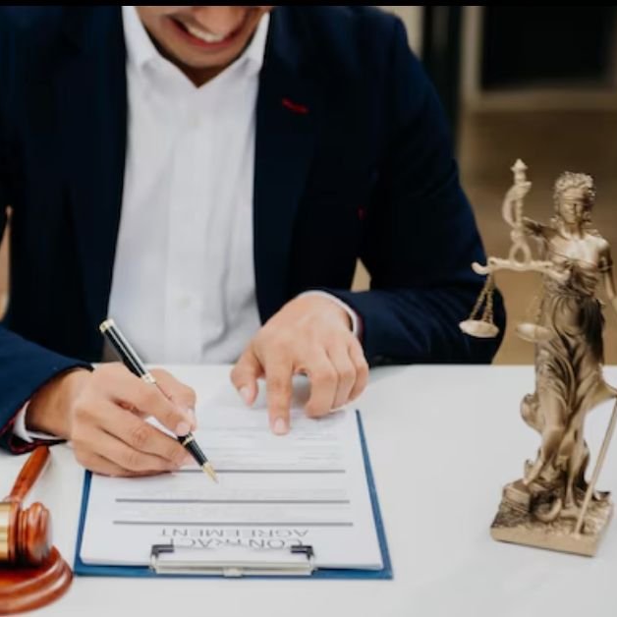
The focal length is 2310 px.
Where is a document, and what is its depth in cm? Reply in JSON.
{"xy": [245, 495], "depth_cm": 179.4}
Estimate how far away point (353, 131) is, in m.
2.275
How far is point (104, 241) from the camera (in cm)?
228.0
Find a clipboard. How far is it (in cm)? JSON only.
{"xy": [242, 570], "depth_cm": 169.6}
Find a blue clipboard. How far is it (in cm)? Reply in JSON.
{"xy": [317, 572], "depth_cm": 169.7}
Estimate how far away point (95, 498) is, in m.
1.801
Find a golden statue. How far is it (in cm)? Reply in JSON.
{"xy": [560, 365], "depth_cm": 169.0}
